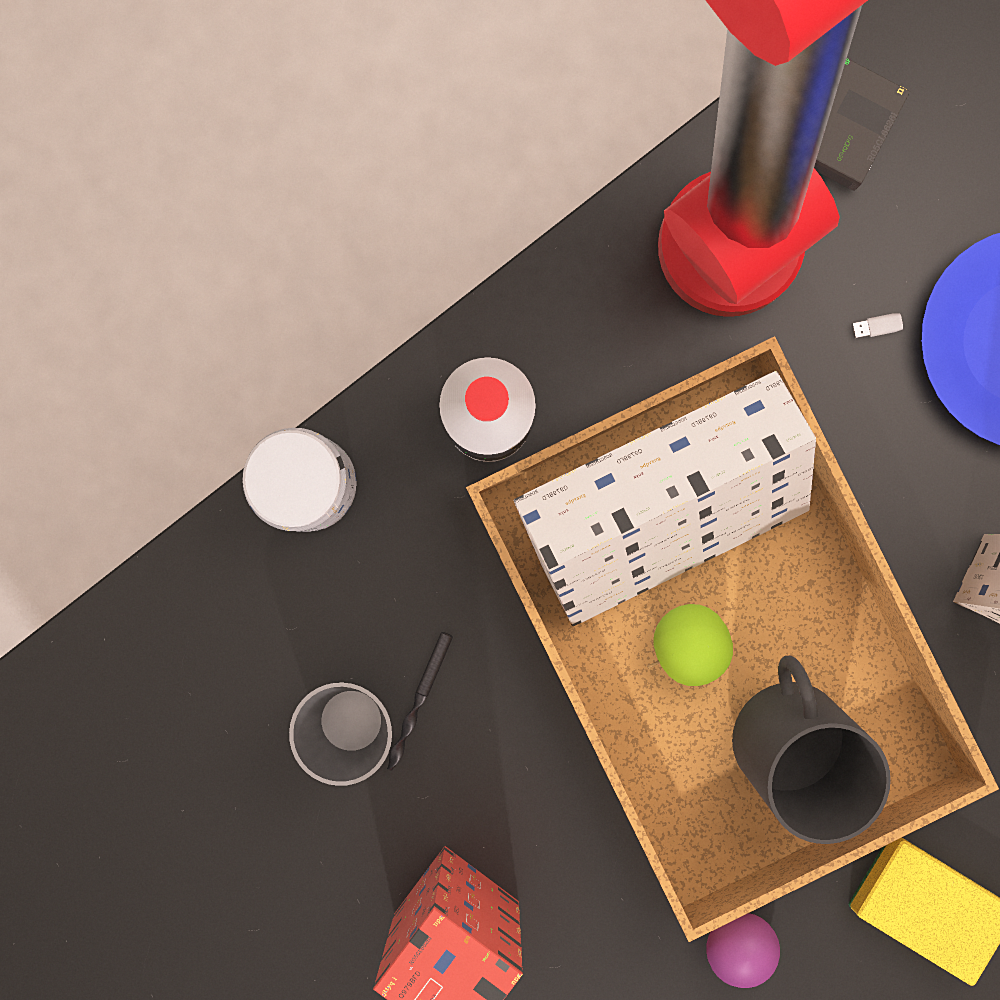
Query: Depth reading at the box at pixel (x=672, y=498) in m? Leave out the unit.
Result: 1.12
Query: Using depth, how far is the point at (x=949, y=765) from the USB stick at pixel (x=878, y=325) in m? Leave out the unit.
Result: 0.36
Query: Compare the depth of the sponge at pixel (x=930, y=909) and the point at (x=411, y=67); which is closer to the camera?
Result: sponge at pixel (x=930, y=909)
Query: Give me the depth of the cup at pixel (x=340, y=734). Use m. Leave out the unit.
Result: 1.28
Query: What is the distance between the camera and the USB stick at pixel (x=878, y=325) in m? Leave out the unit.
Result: 1.29
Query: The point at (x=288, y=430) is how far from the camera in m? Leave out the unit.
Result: 1.18
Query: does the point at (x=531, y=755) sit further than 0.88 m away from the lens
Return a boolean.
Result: true
